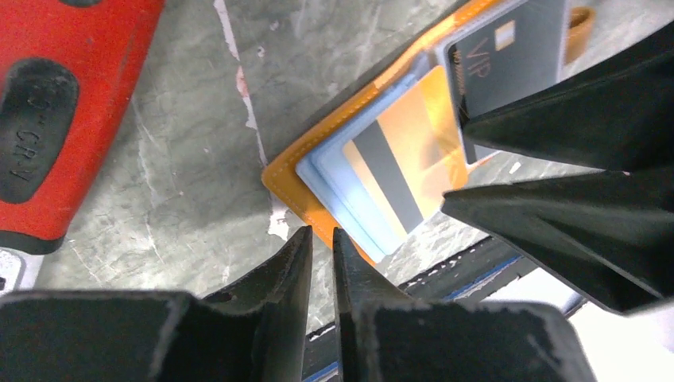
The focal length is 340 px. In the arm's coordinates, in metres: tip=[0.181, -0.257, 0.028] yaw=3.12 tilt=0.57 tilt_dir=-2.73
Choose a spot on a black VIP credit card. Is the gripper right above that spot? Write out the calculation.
Black VIP credit card: pixel (506, 59)
Where the gripper would land: (307, 214)
Gap right in the image ≈ 0.101 m
Gap up in the image ≈ 0.058 m
Image right, in the arm's axes = (cos(yaw), sin(yaw)) = (cos(3.12), sin(3.12)) = (-1.000, 0.022)
Image up, in the arm's axes = (-sin(yaw), cos(yaw)) = (-0.022, -1.000)
Move = gap right · image right + gap up · image up = 0.101 · (-1.000, 0.022) + 0.058 · (-0.022, -1.000) = (-0.102, -0.056) m
Goal = tip + move = (0.181, -0.257) + (-0.102, -0.056) = (0.079, -0.313) m
Length of the move = √((-0.102)² + (-0.056)²) = 0.116 m
Lined up (within 0.02 m)? 0.116 ≥ 0.02, so no
